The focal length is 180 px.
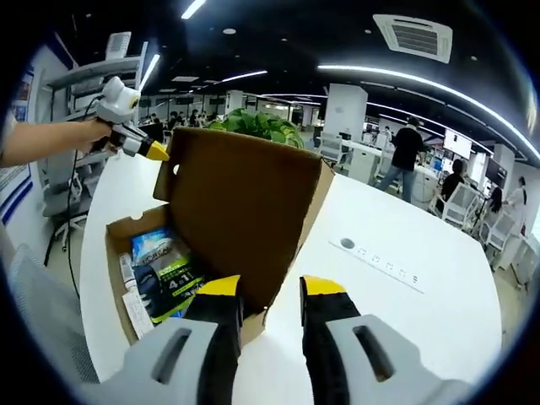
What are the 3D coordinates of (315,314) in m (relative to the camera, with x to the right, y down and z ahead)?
(0.021, 0.053, 0.068)

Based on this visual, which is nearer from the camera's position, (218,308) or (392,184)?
(218,308)

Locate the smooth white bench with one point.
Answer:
(405, 313)

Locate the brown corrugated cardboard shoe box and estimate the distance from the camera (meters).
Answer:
[240,198], 0.206 meters

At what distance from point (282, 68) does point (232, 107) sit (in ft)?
7.812

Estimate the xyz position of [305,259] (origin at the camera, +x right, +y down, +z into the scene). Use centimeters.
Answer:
(7.5, 12.8, 36.0)

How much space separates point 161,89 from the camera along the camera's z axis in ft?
15.315

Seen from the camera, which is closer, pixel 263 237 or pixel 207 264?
pixel 263 237

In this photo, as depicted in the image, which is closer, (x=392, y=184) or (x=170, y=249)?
(x=170, y=249)

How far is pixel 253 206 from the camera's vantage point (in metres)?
0.194

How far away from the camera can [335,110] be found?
15.587 feet

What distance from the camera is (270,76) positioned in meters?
4.800

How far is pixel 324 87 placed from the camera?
4.914 metres

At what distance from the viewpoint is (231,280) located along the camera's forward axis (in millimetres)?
97

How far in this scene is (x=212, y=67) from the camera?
13.744 ft

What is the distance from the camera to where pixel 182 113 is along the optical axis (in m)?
5.441

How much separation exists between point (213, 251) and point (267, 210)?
116mm

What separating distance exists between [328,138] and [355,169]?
0.818 metres

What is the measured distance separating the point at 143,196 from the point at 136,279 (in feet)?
1.366
